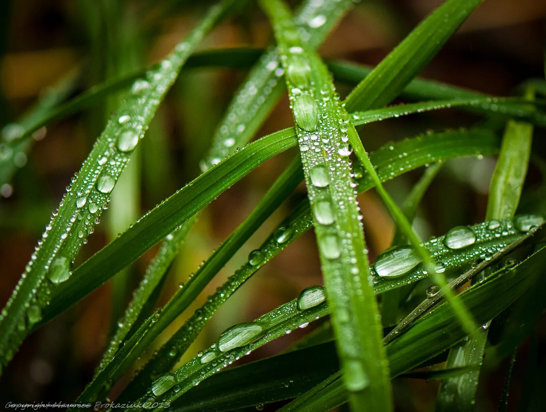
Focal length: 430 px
Q: Between the tiny water bead at x=239, y=335 and the water droplet at x=396, y=261, how far is it, in m?
A: 0.02
